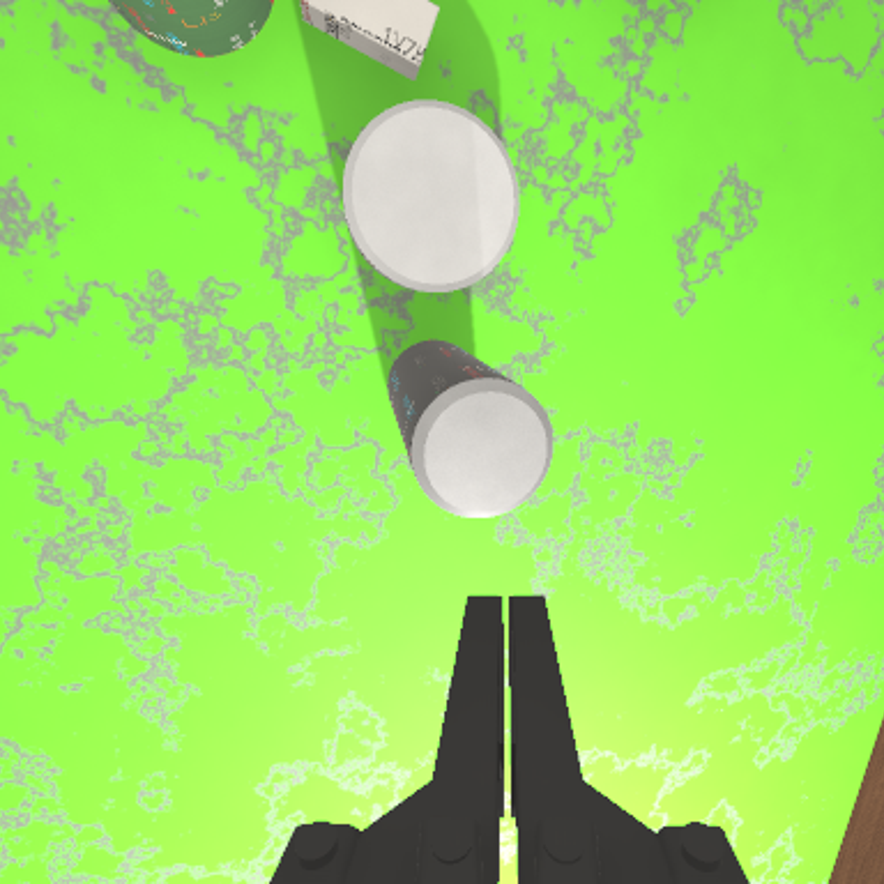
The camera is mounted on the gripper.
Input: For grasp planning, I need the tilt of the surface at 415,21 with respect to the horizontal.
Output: 0 deg
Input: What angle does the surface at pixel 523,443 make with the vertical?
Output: 90 deg
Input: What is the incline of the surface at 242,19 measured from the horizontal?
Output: 90 deg
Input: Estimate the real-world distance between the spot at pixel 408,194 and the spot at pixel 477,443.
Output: 5.4 in
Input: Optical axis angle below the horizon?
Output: 71 deg
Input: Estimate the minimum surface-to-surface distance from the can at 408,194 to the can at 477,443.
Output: 1.0 in
